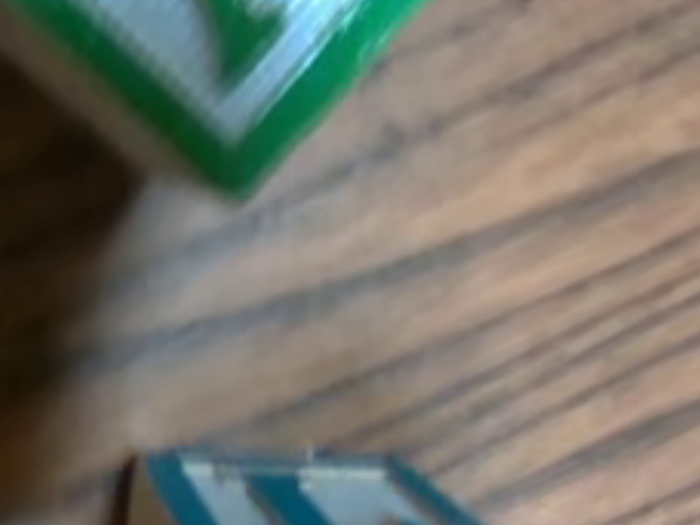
Quick one: depth of the spot at x=23, y=151 in centimeters? 8.9 cm.
Quick one: depth of the spot at x=468, y=78 in centimeters? 10.6 cm.
Estimate the true distance between the spot at x=23, y=151 and the spot at x=652, y=468. Measure in centimeters. 8.4 cm.
Determine the distance from the spot at x=409, y=434 to the spot at x=587, y=514. Measure in centimeters. 2.8 cm.
From the camera, how far is the spot at x=409, y=434 in centimeters? 11.0 cm.
